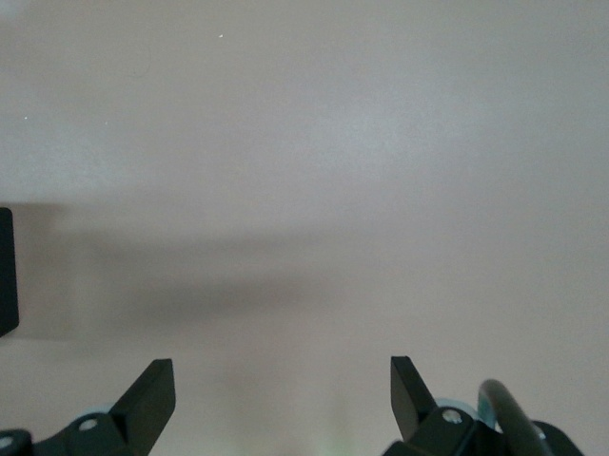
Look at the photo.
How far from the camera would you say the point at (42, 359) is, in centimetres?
Approximately 68.3 centimetres
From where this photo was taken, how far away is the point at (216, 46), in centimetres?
Approximately 59.3 centimetres
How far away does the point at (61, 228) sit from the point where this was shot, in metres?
Approximately 0.648 metres
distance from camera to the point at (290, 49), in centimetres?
Approximately 58.8 centimetres
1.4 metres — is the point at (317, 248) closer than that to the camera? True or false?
True
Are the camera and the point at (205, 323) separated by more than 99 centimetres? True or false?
False
